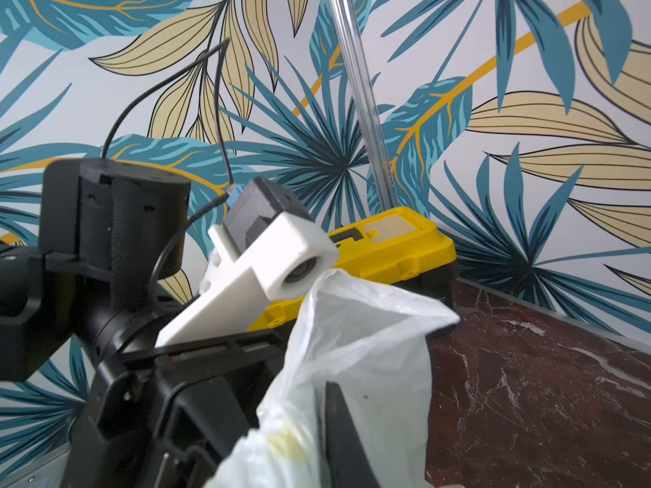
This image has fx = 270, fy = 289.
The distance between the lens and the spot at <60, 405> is 501 mm.
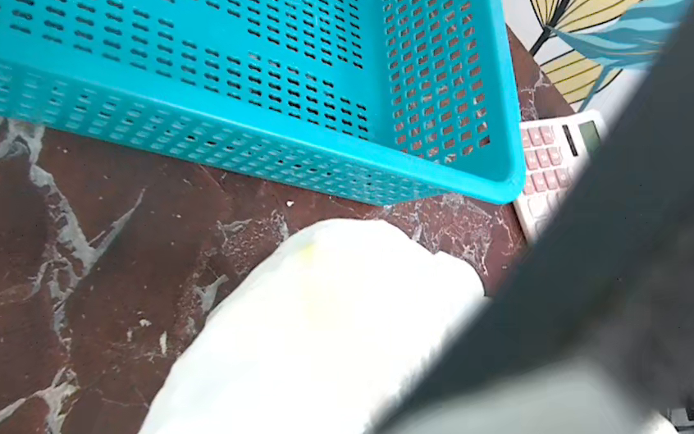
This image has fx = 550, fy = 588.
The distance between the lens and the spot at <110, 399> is 275 mm.
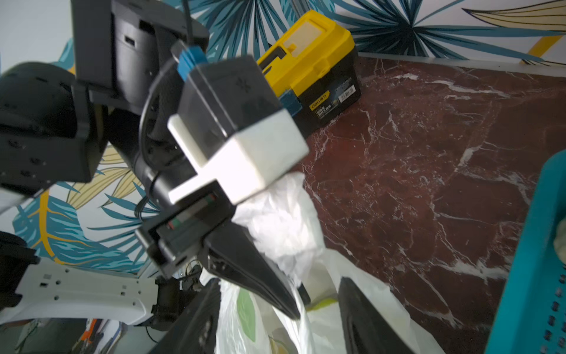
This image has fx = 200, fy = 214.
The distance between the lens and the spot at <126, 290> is 346 mm.
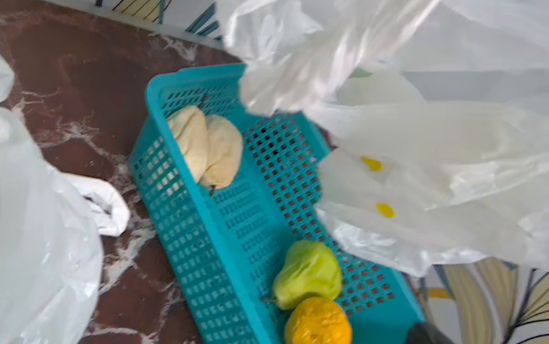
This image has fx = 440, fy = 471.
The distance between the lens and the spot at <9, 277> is 186 mm.
